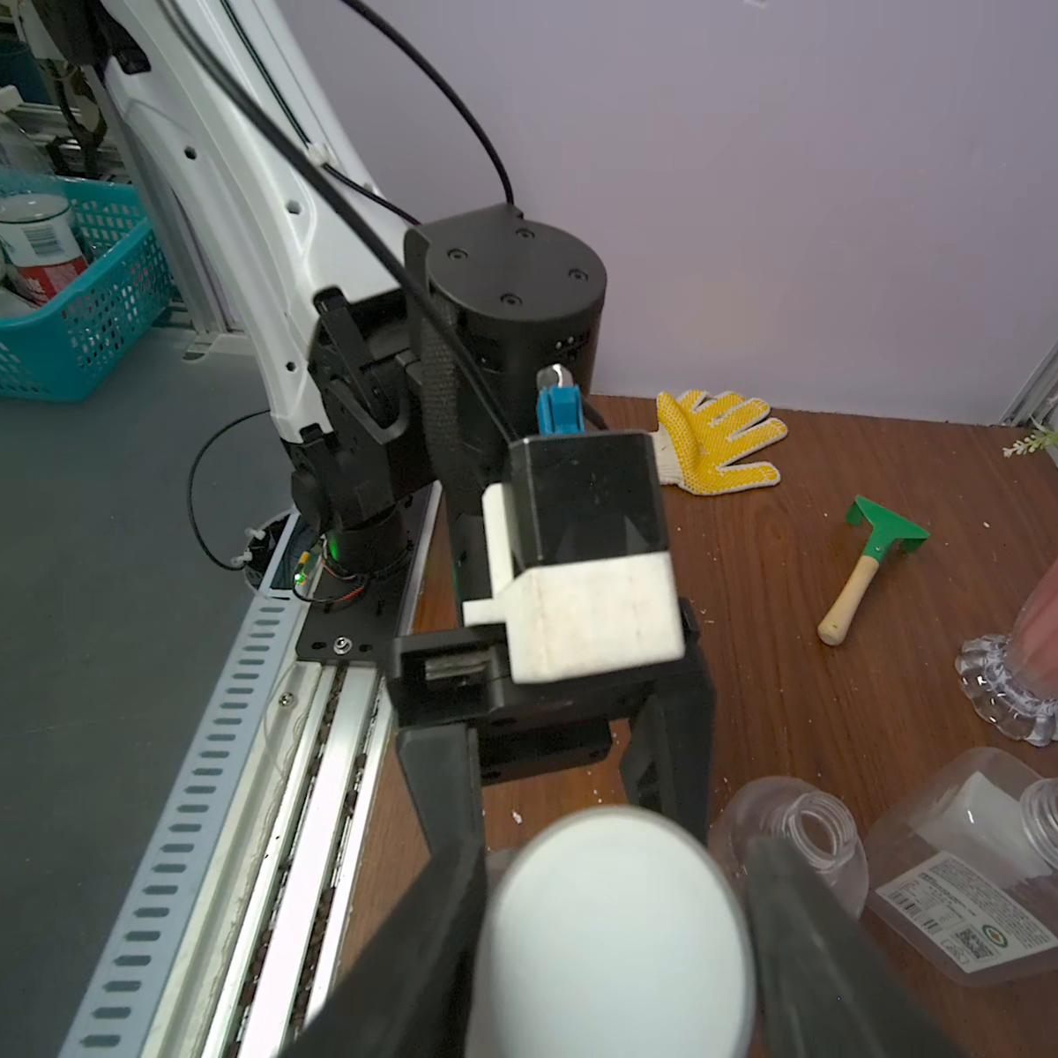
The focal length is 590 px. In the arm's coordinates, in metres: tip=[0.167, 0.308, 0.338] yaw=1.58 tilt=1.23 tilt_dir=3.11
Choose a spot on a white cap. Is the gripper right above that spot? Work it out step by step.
White cap: at (617, 924)
Going straight down, the gripper lands at: (594, 872)
Gap right in the image ≈ 0.001 m
Gap up in the image ≈ -0.010 m
Image right, in the arm's axes = (cos(yaw), sin(yaw)) = (cos(1.58), sin(1.58)) = (-0.009, 1.000)
Image up, in the arm's axes = (-sin(yaw), cos(yaw)) = (-1.000, -0.009)
Move = gap right × image right + gap up × image up = 0.001 × (-0.009, 1.000) + (-0.010) × (-1.000, -0.009) = (0.010, 0.001) m
New position = tip + move = (0.167, 0.308) + (0.010, 0.001) = (0.177, 0.309) m
Distance to move = √(0.010² + 0.001²) = 0.010 m
Lined up (within 0.02 m)? 0.010 < 0.02, so yes
